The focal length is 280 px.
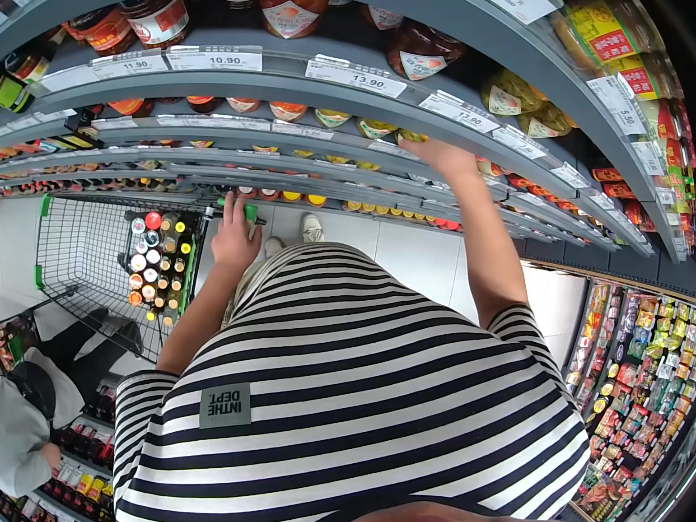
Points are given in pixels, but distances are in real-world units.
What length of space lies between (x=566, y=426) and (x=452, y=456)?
0.127 metres

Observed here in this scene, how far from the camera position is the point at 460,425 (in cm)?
16.8

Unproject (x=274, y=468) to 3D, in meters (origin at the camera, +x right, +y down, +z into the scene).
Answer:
(-0.046, 0.138, 0.142)

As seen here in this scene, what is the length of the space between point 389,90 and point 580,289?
3.107m

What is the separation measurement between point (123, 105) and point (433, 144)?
1.623ft

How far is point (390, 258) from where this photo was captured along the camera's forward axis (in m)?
1.617

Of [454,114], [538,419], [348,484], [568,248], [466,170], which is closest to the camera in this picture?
[348,484]

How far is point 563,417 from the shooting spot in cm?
16.6

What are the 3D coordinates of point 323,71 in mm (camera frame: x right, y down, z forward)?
(-21, -189, 230)

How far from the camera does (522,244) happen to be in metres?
1.408

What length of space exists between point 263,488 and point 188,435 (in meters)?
0.076

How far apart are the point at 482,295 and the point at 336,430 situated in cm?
33.1

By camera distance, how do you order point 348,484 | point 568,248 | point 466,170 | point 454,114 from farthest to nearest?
point 568,248 > point 466,170 > point 454,114 > point 348,484

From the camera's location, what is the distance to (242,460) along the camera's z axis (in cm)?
14.4

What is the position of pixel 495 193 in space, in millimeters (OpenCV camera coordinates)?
(353, -162, 585)

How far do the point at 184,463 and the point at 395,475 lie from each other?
0.498 ft

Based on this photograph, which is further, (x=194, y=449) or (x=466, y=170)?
(x=466, y=170)

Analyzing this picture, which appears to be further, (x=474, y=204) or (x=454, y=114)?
(x=474, y=204)

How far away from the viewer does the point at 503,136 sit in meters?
0.295

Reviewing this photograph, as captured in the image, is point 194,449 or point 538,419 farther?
point 538,419

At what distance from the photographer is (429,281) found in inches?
64.51

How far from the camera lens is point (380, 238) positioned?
1563mm

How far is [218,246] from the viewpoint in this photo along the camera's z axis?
50.1cm
